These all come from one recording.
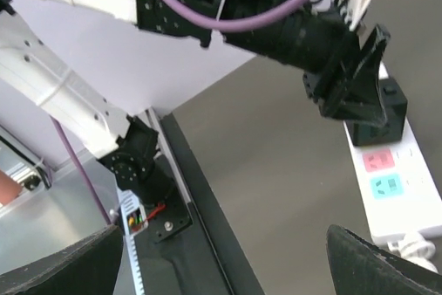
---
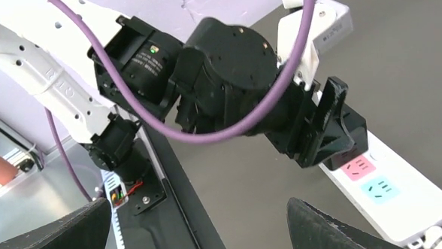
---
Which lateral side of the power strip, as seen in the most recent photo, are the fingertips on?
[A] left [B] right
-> A
